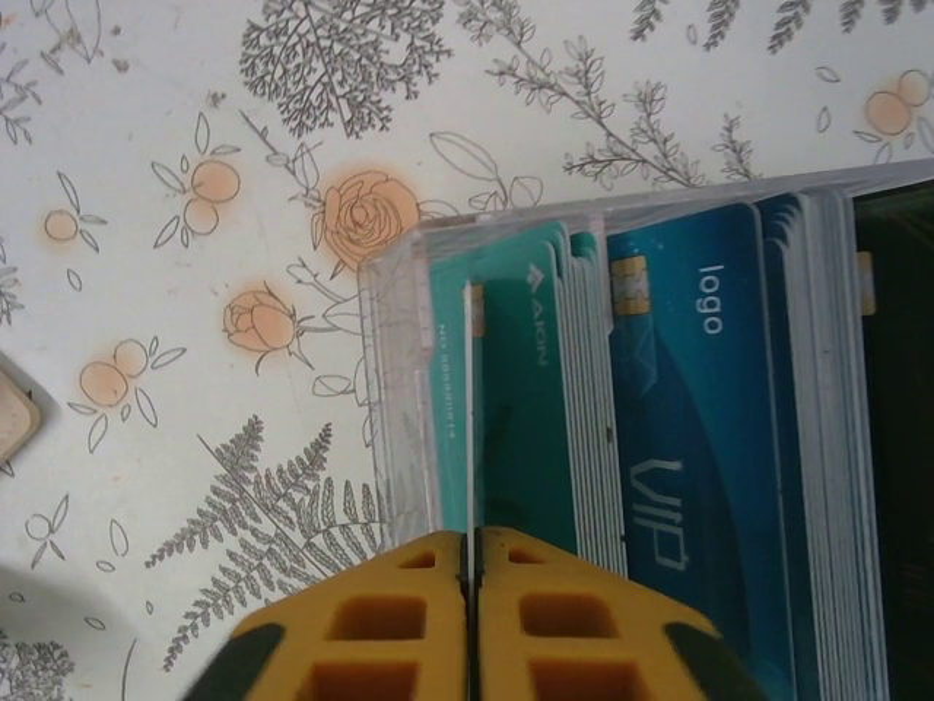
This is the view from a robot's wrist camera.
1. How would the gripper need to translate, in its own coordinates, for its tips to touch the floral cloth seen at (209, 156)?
6.9 cm left, 5.1 cm up, 9.0 cm forward
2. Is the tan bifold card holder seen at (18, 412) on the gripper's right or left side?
left
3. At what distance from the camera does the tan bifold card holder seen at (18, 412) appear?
15.0 cm
